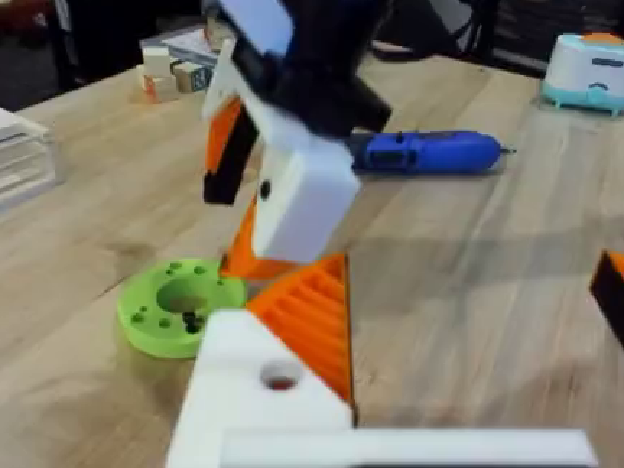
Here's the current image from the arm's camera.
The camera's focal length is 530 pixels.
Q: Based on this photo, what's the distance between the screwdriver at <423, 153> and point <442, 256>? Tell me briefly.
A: ~139 mm
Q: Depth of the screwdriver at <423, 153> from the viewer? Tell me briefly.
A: The screwdriver at <423, 153> sits about 553 mm away.
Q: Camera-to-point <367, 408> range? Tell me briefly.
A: Its depth is about 331 mm.
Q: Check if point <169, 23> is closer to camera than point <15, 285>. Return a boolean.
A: False
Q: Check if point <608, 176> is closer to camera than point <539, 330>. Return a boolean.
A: False
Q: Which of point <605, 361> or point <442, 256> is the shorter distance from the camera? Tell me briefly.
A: It's point <605, 361>.
